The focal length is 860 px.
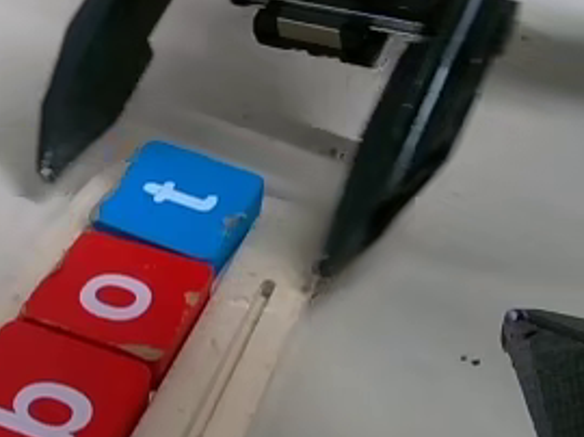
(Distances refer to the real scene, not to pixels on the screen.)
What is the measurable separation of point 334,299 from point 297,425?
0.040 m

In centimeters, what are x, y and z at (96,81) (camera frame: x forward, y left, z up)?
(22.0, 5.1, 3.6)

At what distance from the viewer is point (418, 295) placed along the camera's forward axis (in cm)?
20.7

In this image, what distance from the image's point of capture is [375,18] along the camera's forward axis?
8.55 inches

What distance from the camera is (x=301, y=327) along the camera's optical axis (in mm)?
190

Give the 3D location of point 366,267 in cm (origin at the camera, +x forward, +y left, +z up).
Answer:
(21.2, -1.8, -1.2)

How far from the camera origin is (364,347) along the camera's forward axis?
18.9 cm

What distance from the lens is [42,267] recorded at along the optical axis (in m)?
0.193

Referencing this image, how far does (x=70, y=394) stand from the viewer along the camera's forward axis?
0.144 m

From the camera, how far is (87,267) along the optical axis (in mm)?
173

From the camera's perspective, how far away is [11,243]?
19.8 centimetres

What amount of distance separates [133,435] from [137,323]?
0.022 m

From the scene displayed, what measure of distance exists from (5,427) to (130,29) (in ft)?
0.414

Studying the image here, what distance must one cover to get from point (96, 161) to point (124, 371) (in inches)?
3.70

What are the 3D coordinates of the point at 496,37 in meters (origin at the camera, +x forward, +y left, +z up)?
(0.208, -0.045, 0.040)

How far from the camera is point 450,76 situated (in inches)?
7.84

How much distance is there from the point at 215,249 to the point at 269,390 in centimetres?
3.2
